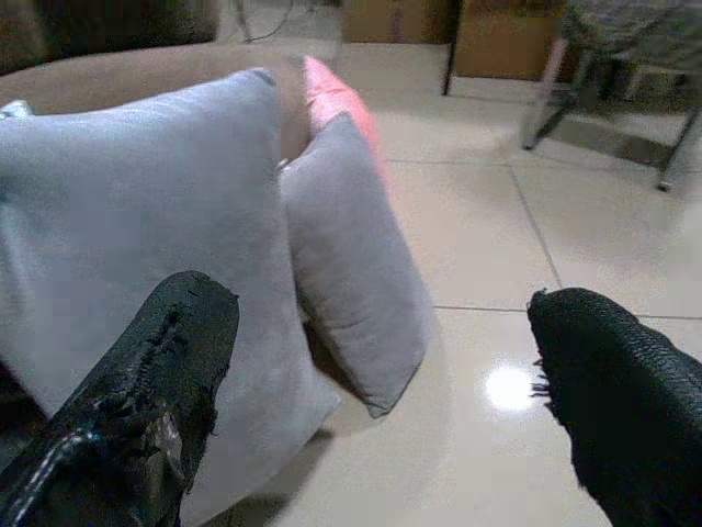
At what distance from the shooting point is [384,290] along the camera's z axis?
2.013ft

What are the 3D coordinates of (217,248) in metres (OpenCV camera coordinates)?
(-0.103, -0.010, 0.345)

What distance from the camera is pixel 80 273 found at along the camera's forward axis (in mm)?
291

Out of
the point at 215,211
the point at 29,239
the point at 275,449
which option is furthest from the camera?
the point at 275,449

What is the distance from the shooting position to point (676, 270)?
2.984 feet

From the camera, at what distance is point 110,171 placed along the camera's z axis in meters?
0.29

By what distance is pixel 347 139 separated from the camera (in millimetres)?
615

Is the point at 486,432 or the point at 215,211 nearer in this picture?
the point at 215,211

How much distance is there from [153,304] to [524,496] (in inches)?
25.20

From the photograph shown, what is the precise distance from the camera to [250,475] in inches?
17.41

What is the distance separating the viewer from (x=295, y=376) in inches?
18.26

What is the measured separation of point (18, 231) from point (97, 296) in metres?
0.06

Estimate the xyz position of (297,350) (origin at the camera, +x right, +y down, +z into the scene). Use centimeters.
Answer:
(-5.5, 9.2, 46.1)

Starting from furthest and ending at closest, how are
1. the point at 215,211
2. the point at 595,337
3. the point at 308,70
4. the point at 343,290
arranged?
the point at 308,70 → the point at 343,290 → the point at 215,211 → the point at 595,337

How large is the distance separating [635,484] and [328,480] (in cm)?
59.1

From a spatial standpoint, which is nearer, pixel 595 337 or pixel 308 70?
pixel 595 337

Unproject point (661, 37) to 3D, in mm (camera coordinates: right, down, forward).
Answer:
(665, -478, 955)

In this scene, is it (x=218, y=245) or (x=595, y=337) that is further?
(x=218, y=245)

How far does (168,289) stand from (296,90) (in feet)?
2.28

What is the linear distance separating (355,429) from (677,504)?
0.62 meters

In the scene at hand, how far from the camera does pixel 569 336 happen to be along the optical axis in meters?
0.09

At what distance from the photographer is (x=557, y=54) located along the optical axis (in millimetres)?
1122

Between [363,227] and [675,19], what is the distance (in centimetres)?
87.4
